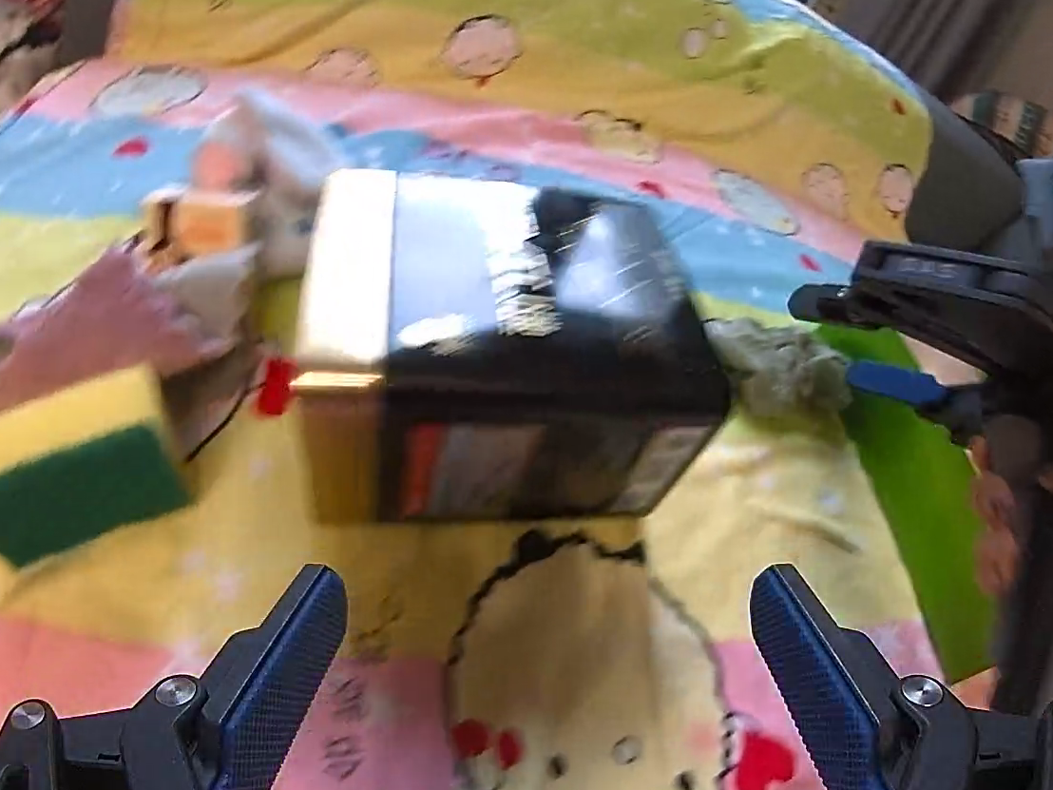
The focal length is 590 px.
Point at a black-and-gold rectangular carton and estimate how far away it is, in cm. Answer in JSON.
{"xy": [500, 359], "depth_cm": 17.3}
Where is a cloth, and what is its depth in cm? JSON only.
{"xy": [785, 369], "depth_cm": 33.3}
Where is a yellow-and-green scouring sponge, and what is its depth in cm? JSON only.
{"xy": [67, 464], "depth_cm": 13.5}
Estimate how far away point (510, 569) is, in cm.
23.1
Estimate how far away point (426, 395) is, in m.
0.164
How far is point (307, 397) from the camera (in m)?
0.154
